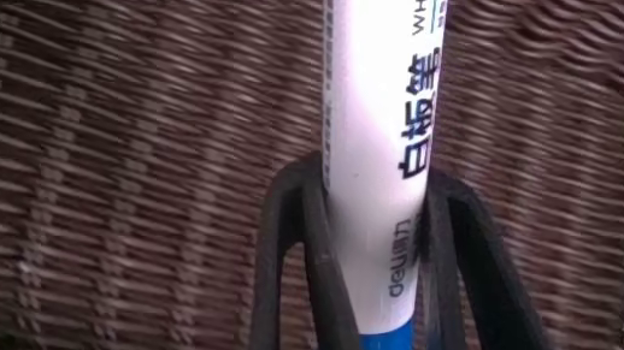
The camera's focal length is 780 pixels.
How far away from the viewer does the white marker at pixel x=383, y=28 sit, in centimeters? Around 10.6 centimeters.
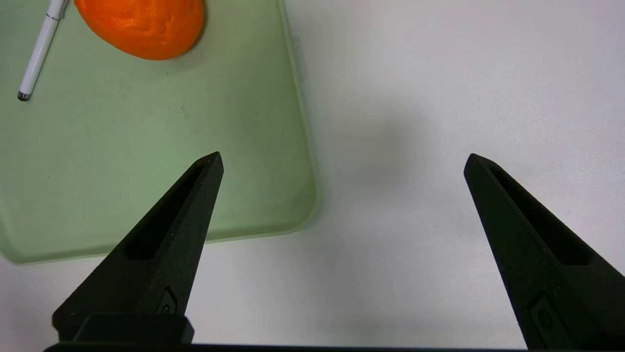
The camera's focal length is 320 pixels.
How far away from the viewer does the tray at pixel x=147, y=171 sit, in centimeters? Around 28.8 centimeters.
